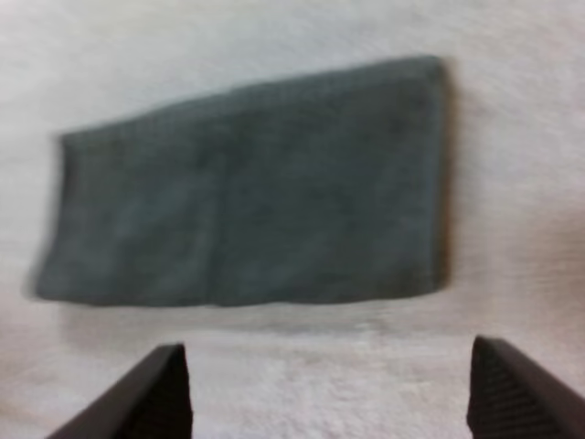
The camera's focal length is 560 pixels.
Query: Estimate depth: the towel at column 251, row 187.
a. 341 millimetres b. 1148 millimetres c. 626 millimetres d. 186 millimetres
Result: a
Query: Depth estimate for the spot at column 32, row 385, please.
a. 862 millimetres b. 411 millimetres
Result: b
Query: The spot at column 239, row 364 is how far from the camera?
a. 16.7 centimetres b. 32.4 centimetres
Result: b
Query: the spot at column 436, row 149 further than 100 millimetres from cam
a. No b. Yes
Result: b
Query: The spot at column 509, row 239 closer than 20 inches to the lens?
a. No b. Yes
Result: b
